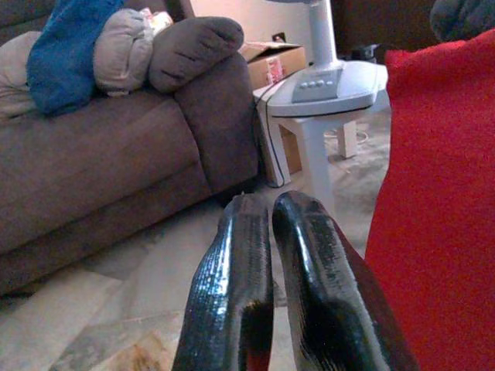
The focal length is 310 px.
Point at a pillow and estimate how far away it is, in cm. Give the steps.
Pixel: (124, 42)
Edges: (95, 46), (150, 58)
Span in the image = sqrt((150 - 95)**2 + (58 - 46)**2) = 56 px
Real span ~ 14.7 cm
Depth = focal length * real span / span in the image = 310 * 14.7 / 56 = 81.4 cm
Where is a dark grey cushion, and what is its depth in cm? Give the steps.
Pixel: (195, 44)
Edges: (149, 73), (232, 21)
Span in the image = sqrt((232 - 149)**2 + (73 - 21)**2) = 98 px
Real span ~ 25.9 cm
Depth = focal length * real span / span in the image = 310 * 25.9 / 98 = 81.9 cm
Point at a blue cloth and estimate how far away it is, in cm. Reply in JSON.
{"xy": [60, 79], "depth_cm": 80.8}
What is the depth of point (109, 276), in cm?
92.9
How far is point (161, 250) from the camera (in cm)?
97.2
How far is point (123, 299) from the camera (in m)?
0.842
